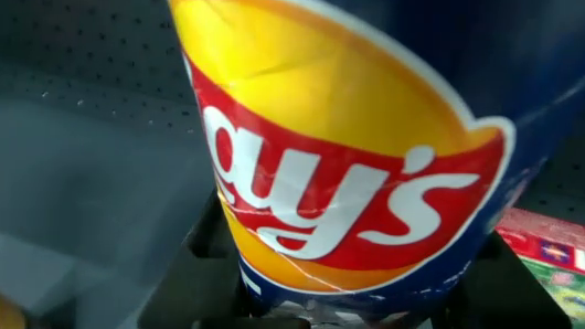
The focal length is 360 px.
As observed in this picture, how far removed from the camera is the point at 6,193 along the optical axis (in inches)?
15.34

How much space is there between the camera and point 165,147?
1.404 ft

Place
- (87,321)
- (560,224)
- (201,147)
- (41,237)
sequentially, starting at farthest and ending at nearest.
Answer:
(201,147) → (41,237) → (87,321) → (560,224)

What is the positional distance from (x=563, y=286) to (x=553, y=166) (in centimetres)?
11.0

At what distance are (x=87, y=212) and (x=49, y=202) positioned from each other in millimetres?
47

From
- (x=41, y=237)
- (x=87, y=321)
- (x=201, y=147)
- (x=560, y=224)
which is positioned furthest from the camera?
(x=201, y=147)

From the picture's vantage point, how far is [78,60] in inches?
16.03

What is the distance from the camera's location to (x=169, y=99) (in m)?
0.396

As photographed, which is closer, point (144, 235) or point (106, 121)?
point (144, 235)

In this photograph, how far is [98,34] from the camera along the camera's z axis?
0.374 metres

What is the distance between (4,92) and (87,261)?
304mm

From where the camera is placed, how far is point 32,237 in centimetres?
35.1

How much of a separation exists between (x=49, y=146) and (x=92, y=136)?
4.8 centimetres

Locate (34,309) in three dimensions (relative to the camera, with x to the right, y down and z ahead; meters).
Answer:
(-0.211, 0.119, 0.305)

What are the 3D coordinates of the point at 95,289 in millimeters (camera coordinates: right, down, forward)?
(-167, 107, 315)

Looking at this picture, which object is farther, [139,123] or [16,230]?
[139,123]

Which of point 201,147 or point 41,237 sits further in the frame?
point 201,147

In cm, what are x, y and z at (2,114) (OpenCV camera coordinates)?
(-37.5, -6.5, 48.0)

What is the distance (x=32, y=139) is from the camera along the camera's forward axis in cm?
44.6

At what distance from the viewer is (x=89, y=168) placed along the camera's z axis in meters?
0.409

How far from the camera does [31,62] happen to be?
435 millimetres

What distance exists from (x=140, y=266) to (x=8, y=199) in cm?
17.8

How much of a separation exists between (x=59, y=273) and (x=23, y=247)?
0.167ft
